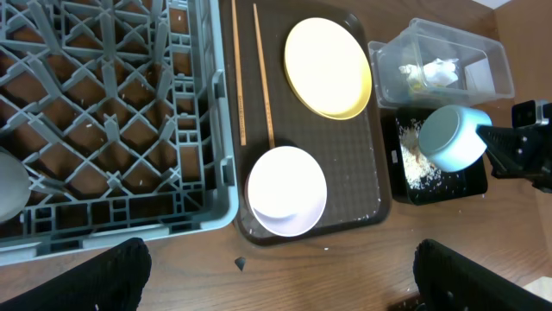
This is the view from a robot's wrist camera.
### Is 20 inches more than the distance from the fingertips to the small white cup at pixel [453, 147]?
Yes

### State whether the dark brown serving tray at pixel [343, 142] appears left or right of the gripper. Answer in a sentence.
From the hand's current position, the dark brown serving tray at pixel [343, 142] is to the right.

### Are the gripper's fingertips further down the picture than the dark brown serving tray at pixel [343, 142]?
Yes.

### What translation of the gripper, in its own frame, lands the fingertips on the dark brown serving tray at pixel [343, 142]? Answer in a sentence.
Using the gripper's own axes, the move from the fingertips to the dark brown serving tray at pixel [343, 142] is 4.6 inches right, 4.9 inches down and 15.1 inches forward.

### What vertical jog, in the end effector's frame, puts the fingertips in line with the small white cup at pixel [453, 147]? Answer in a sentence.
The up/down move of the end effector in its own frame that lines it up with the small white cup at pixel [453, 147] is 4.2 inches down.

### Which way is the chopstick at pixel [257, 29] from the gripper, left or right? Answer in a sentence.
Measured against the claw, the chopstick at pixel [257, 29] lies left.

